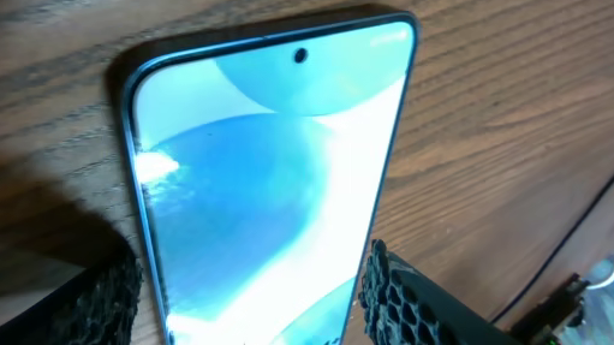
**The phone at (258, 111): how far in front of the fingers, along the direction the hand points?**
Roughly 0.7cm ahead of the tips.

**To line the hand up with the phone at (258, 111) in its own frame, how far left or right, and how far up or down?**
Go 0.2cm right and 3.8cm up.

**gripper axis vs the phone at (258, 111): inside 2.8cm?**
nope

